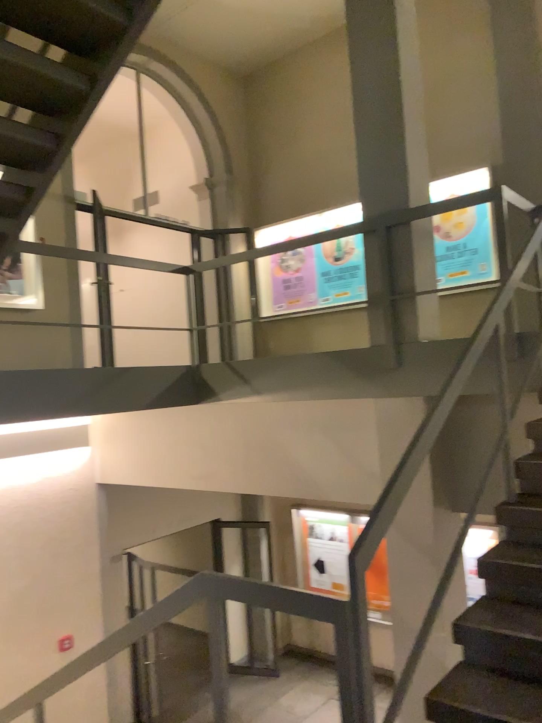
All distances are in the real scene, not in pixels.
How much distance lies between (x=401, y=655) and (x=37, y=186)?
3.58 metres

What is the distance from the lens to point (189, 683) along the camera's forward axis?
85.2 inches

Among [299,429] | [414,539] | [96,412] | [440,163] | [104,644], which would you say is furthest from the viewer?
[299,429]

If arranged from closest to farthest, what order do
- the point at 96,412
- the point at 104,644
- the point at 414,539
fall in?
1. the point at 104,644
2. the point at 414,539
3. the point at 96,412

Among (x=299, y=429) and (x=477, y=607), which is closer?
(x=477, y=607)

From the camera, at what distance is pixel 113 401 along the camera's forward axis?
4.64 meters

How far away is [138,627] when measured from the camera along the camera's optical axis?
2.33 metres

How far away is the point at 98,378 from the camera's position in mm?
4613

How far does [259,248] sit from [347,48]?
60.9 inches

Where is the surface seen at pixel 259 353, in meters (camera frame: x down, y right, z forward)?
(0.00, -0.08, 4.79)

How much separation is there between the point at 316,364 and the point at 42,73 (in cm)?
274

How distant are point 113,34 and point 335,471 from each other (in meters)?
3.41

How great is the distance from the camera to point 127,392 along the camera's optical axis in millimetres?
4754

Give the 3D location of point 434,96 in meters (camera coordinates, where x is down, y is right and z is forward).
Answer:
(-1.83, 1.17, 4.27)

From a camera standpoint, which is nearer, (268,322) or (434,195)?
(434,195)

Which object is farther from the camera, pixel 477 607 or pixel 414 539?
pixel 414 539

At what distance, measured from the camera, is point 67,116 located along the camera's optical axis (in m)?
2.66

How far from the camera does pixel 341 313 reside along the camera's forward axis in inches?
169

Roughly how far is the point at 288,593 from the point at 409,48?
3722mm

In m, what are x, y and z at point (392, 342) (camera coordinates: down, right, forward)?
(-0.08, 0.85, 4.18)

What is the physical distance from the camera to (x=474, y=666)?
222 cm

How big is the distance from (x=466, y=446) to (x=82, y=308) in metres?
2.90

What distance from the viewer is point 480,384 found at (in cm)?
378
